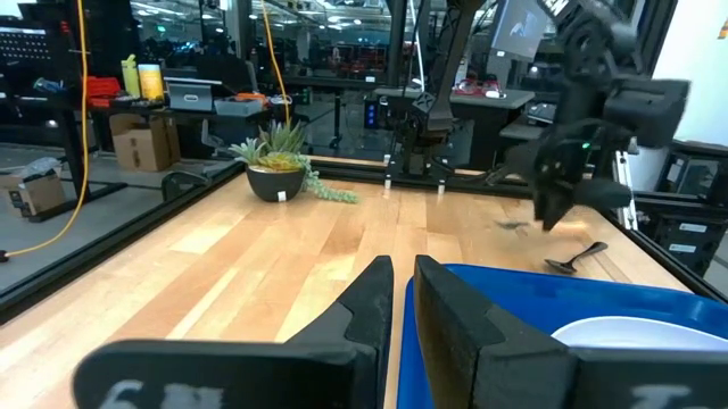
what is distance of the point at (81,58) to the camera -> About 189.3cm.
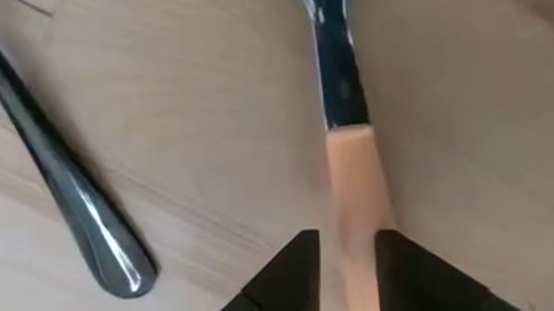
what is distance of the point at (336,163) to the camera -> About 10.7cm.
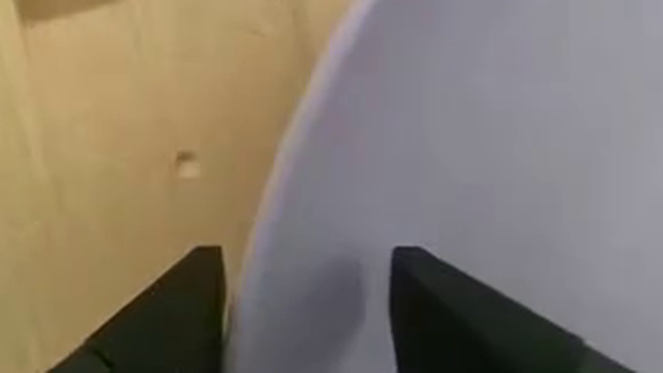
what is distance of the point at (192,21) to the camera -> About 12.9cm.
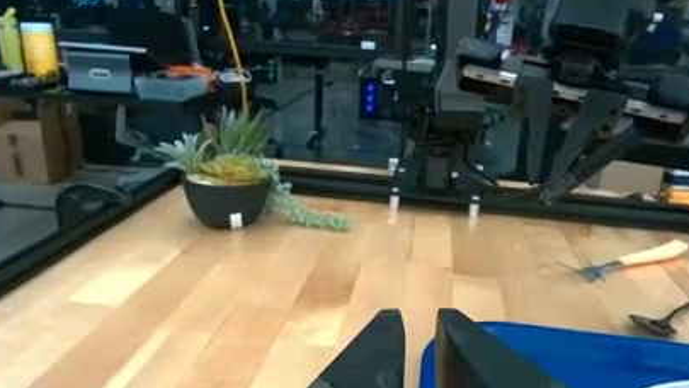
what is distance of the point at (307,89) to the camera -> About 368.6cm.
